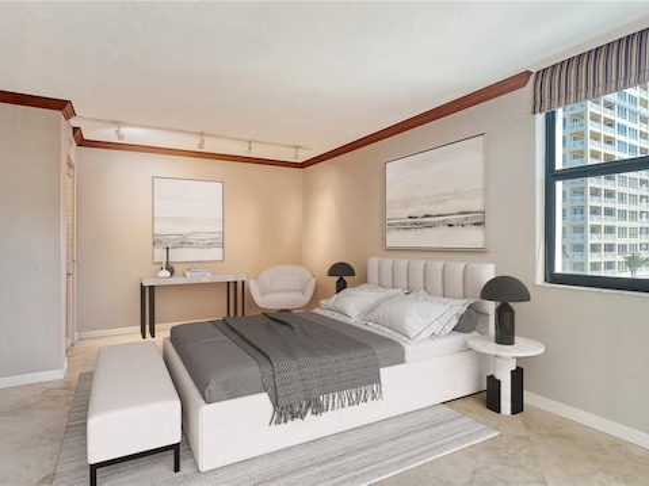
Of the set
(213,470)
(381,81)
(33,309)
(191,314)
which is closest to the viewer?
(213,470)

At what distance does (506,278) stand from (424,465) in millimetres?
1352

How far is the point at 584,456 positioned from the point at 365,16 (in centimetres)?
287

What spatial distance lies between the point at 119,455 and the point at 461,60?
10.4ft

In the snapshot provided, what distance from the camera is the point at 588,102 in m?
2.73

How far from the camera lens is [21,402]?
343 centimetres

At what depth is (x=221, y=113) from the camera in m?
4.19

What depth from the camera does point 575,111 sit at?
9.23ft

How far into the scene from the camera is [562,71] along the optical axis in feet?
8.88

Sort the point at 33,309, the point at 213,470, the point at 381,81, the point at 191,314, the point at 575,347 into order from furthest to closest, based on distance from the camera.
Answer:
the point at 191,314, the point at 33,309, the point at 381,81, the point at 575,347, the point at 213,470

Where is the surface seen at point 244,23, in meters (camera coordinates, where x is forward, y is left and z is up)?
(2.46, 0.46, 1.31)

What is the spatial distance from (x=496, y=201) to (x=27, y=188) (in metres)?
4.13

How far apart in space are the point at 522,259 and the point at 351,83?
6.50ft

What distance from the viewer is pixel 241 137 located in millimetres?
5124

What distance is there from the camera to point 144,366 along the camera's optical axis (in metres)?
2.84

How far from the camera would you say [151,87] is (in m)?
3.54

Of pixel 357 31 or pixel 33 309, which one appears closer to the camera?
pixel 357 31

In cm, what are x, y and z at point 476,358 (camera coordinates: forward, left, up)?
(313, -123, -93)

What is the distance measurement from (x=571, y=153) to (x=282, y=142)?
11.5 ft

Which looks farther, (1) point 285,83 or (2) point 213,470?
(1) point 285,83

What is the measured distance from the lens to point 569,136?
2.84 meters

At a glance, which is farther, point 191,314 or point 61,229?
point 191,314

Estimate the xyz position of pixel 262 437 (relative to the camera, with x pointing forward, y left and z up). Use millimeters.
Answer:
(2379, 350, -1128)
